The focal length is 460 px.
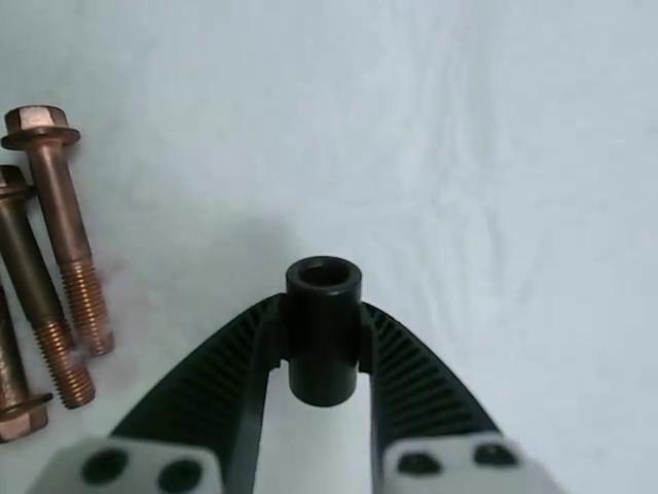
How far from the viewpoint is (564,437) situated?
147mm

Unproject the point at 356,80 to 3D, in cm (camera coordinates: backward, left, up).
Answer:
(-14.8, -0.6, 5.3)

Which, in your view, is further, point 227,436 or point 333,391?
point 333,391

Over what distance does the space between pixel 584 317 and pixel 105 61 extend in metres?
0.17

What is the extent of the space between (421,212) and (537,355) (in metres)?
0.06

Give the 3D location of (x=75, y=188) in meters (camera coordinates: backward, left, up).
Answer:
(-0.149, 0.084, 0.019)

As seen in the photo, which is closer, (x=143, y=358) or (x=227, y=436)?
(x=227, y=436)

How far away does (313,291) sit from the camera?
0.12 metres

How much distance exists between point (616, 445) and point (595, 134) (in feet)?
0.32

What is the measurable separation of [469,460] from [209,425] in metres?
0.04

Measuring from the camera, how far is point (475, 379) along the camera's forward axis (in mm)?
148

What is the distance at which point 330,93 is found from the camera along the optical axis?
0.15 metres

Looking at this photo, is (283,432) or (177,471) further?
(283,432)

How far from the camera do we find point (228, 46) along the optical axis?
0.485 ft

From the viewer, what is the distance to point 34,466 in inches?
5.89

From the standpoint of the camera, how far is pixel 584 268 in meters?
0.15

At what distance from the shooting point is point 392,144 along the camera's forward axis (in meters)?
0.15

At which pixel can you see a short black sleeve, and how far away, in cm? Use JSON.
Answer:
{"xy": [322, 361], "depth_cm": 12.5}
